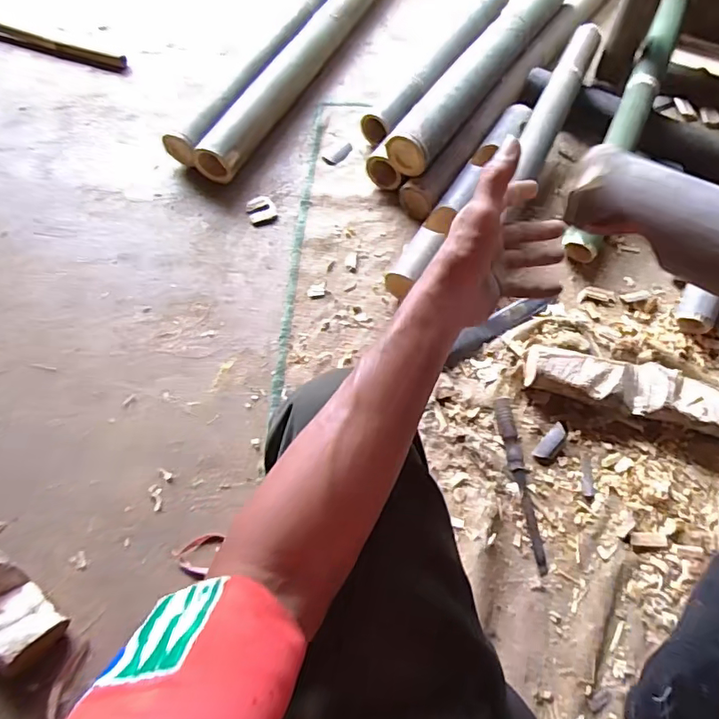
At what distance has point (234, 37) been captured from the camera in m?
1.142

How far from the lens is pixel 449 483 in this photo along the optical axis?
2.392 feet

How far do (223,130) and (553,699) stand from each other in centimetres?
100.2

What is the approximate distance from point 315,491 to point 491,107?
3.027 feet

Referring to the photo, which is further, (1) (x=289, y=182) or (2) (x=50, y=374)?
(1) (x=289, y=182)

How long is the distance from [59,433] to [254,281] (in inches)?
13.94

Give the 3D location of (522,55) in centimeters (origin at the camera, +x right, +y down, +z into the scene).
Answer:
(34.4, -63.3, 100.1)

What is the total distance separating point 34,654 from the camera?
25.42 inches

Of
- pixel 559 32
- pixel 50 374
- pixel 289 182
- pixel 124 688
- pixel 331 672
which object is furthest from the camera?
pixel 559 32

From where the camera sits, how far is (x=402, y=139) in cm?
85.7

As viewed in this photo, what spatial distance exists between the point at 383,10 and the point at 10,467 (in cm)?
125.2

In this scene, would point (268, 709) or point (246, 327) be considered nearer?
point (268, 709)

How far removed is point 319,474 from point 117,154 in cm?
90.9

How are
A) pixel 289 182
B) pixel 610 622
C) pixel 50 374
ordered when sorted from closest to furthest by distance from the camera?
pixel 610 622, pixel 50 374, pixel 289 182

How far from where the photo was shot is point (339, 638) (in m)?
0.392

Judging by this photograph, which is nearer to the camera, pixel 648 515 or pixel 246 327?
pixel 648 515

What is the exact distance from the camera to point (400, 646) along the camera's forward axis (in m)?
0.406

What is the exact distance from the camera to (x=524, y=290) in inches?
18.30

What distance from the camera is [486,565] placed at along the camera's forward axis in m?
0.662

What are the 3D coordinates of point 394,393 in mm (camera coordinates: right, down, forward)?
(28, 23, 366)

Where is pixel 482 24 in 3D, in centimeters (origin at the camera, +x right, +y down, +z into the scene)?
(29.2, -78.1, 112.9)

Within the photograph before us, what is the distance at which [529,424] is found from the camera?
0.753 metres

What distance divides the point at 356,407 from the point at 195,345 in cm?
55.0
